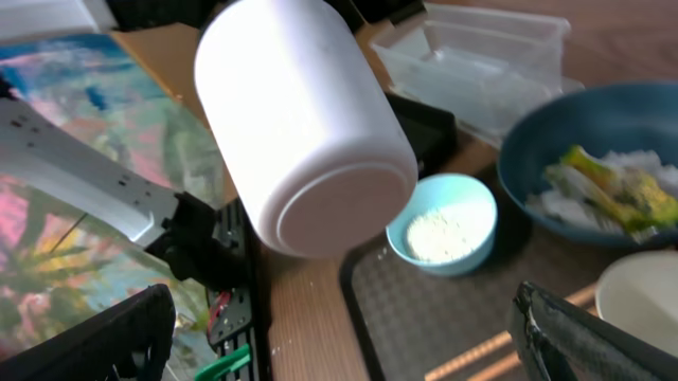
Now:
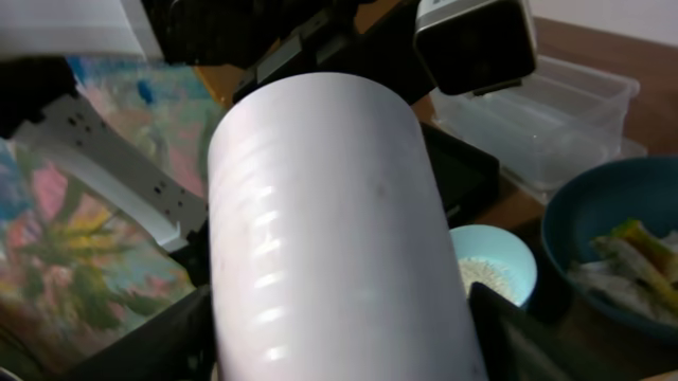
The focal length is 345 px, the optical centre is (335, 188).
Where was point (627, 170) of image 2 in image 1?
[567, 104]
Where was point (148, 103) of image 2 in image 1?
[102, 109]
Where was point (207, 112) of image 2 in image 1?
[165, 111]
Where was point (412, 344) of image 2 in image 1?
moved
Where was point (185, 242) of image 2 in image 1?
[161, 231]
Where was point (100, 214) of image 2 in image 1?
[68, 232]
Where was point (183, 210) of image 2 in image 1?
[153, 199]
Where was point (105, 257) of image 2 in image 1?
[81, 276]
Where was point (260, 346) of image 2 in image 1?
moved
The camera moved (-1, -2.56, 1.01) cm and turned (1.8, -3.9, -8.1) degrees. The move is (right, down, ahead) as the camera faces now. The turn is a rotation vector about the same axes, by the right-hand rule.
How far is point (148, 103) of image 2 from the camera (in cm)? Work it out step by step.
Match in image 1: (102, 109)
Lens distortion: small
Without the rotation = (102, 109) rotated by (-1.8, 3.9, 8.1) degrees = (148, 94)
Disparity in y = 94 - 103 = -9 px, too small to triangulate
Estimated depth ~ 90.7 cm
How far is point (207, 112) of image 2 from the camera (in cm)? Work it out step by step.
Match in image 1: (165, 111)
Lens distortion: small
Without the rotation = (165, 111) rotated by (-1.8, 3.9, 8.1) degrees = (205, 104)
Disparity in y = 104 - 112 = -8 px, too small to triangulate
Estimated depth ~ 94.2 cm
